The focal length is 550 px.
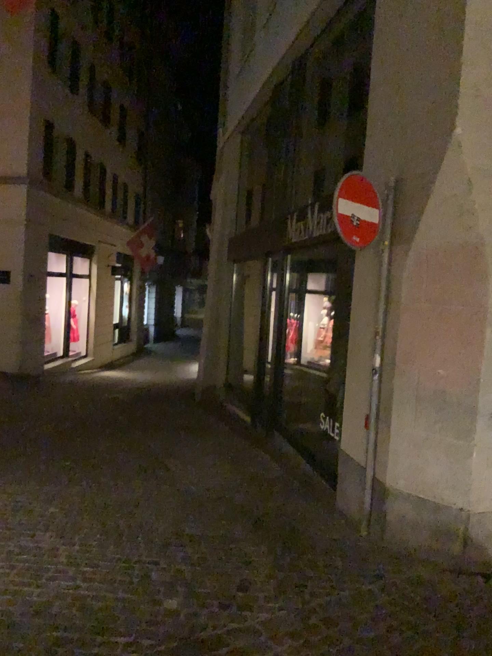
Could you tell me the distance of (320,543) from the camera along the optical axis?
3.87 meters

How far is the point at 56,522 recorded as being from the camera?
3932mm

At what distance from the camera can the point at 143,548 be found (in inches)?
142

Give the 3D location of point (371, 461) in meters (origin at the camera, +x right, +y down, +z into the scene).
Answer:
(0.98, 1.08, 4.22)

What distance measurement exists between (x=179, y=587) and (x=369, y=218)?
8.81 feet

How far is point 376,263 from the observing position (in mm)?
4363

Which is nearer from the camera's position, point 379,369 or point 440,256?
point 440,256

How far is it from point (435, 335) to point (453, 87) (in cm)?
160

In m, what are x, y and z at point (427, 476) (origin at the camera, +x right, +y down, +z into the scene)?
(1.26, 1.07, 3.77)

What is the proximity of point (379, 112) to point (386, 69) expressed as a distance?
34 centimetres

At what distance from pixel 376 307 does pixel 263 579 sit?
2.14 metres

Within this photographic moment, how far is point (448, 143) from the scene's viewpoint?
349cm

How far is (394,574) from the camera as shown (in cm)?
347

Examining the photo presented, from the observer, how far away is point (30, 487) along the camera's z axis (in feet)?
15.2

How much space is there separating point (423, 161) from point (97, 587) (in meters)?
3.34

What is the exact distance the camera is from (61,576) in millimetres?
3150

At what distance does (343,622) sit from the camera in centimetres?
288

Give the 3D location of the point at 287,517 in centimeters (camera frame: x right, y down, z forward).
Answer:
(34, 158, 439)

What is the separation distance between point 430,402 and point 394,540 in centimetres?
105
